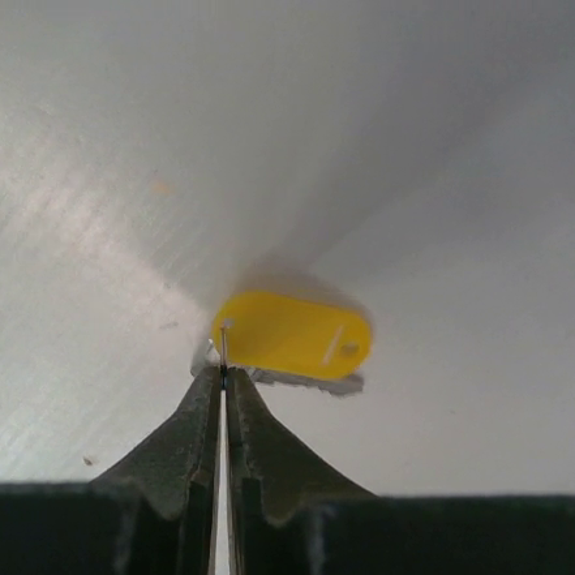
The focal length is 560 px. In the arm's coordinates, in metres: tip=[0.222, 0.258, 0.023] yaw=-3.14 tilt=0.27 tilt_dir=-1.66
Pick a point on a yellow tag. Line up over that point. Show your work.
Yellow tag: pixel (299, 338)
Going straight down, the gripper lands at: (221, 343)
Offset right in the image ≈ 0.022 m
Offset up in the image ≈ 0.001 m
Image right, in the arm's axes = (cos(yaw), sin(yaw)) = (cos(-3.14), sin(-3.14)) = (-1.000, -0.002)
Image up, in the arm's axes = (-sin(yaw), cos(yaw)) = (0.002, -1.000)
Move = offset right × image right + offset up × image up = 0.022 × (-1.000, -0.002) + 0.001 × (0.002, -1.000) = (-0.022, -0.001) m
Goal = tip + move = (0.222, 0.258) + (-0.022, -0.001) = (0.200, 0.257) m
Length of the move = √((-0.022)² + (-0.001)²) = 0.022 m
Lined up already (within 0.02 m)? 0.022 ≥ 0.02, so no
